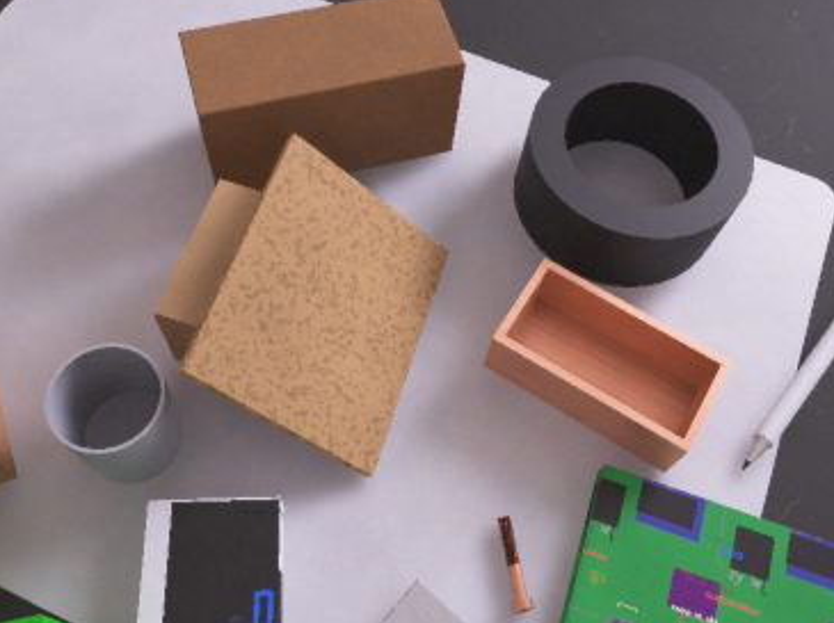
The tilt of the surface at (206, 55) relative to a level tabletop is 0 degrees.
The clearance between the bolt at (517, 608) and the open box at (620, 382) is 2.3 inches.
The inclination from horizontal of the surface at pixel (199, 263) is 0 degrees.
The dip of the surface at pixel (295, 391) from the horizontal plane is 38 degrees.
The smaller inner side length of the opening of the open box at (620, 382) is 1.7 inches.
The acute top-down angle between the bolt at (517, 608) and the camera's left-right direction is 80 degrees.
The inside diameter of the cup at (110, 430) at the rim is 1.7 inches.
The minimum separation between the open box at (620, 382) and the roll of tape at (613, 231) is 0.8 inches.
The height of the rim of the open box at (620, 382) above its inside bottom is 1.1 inches.
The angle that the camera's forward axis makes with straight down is 27 degrees.
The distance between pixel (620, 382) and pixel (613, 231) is 2.9 inches.
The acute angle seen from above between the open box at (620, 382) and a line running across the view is 32 degrees.
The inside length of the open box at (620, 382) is 3.5 inches.
